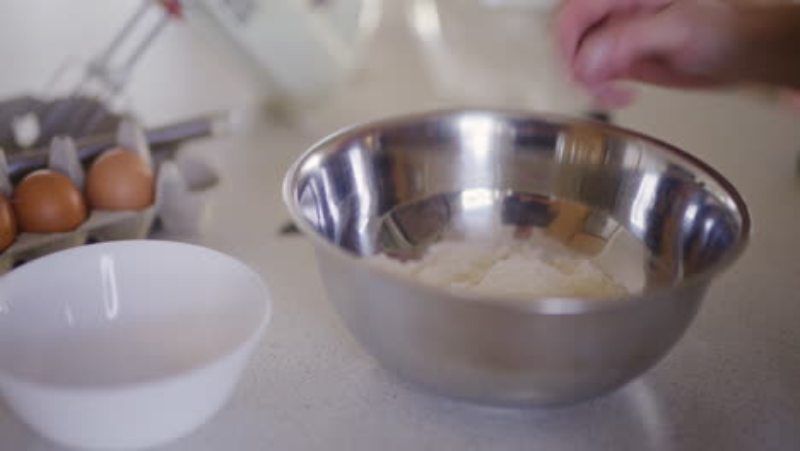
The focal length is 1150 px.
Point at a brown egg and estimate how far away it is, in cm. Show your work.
Location: (48, 204)
Edges: (14, 195), (84, 212)
Size in pixels = √((84 − 14)² + (212 − 195)²) = 72 px
Actual size ≈ 4.3 cm
Distance = focal length × actual size / size in pixels = 1150 × 4.3 / 72 = 68.7 cm
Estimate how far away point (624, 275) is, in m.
0.673
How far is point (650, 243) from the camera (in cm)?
68.0
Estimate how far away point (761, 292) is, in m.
0.724
